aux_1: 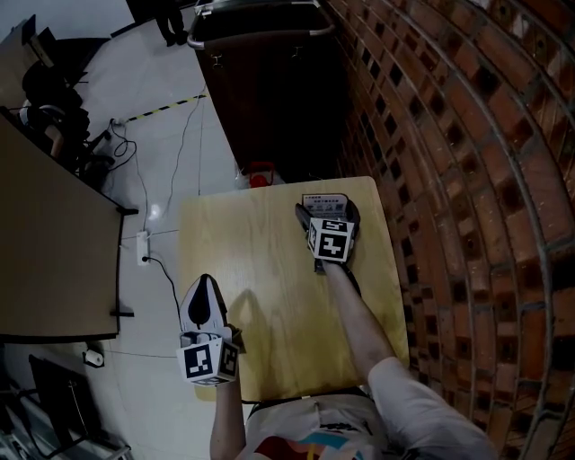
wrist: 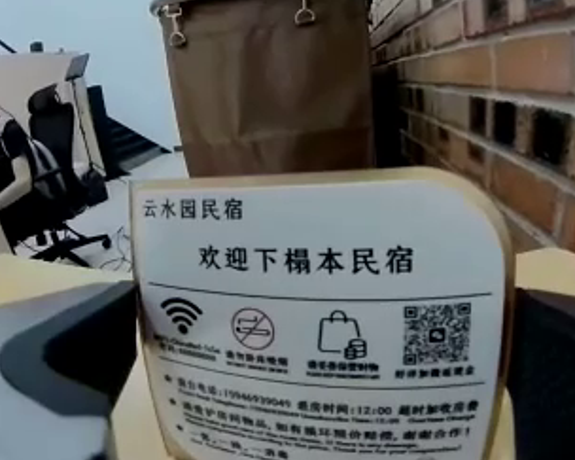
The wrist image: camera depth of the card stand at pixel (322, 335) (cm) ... 8
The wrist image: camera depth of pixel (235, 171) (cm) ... 49
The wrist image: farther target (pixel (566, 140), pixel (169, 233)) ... pixel (566, 140)
